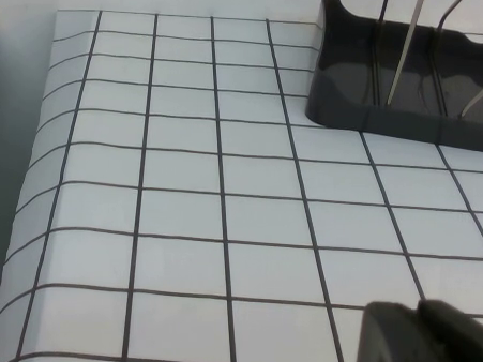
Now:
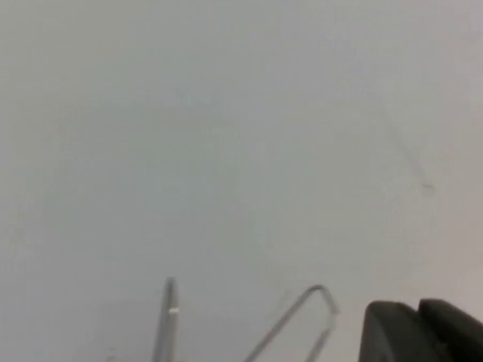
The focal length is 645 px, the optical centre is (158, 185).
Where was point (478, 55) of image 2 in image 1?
out of view
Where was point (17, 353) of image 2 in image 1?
out of view
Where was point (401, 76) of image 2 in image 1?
out of view
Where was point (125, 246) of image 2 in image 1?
out of view
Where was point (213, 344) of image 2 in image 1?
out of view
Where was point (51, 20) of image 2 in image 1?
out of view
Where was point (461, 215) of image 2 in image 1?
out of view
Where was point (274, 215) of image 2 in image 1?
out of view
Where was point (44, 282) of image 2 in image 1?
out of view
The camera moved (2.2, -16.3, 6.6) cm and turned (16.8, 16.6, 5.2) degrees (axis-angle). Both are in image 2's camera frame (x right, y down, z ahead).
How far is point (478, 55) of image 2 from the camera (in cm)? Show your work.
Same point in image 1: out of view, so can't triangulate
Depth by eye ≈ 51.8 cm
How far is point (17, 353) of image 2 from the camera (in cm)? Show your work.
Same point in image 1: out of view, so can't triangulate
Depth by eye ≈ 49.5 cm
